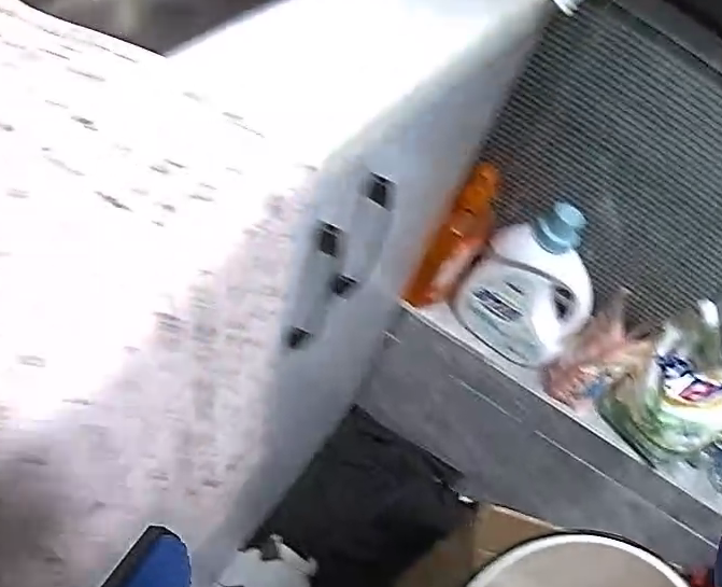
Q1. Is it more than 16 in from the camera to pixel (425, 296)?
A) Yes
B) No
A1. A

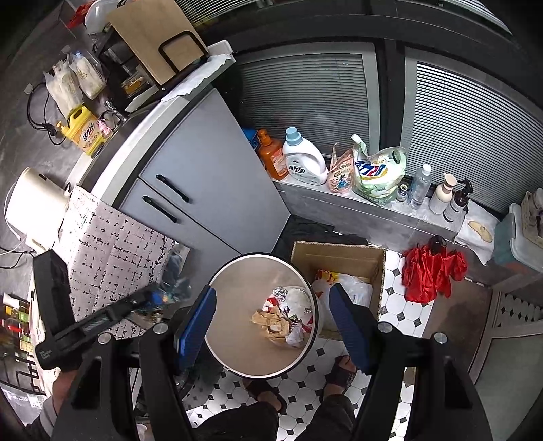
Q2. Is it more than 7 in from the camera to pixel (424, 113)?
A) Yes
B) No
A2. A

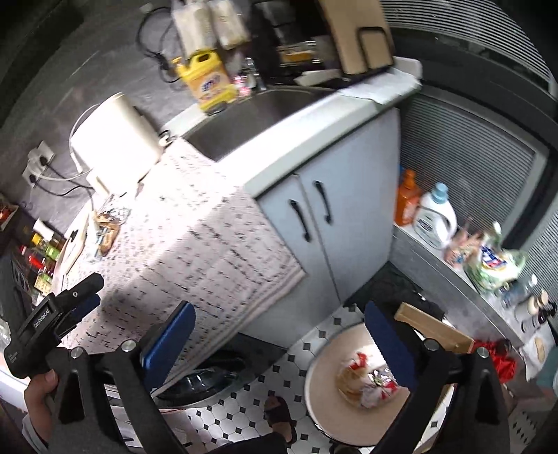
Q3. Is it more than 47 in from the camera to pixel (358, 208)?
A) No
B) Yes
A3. A

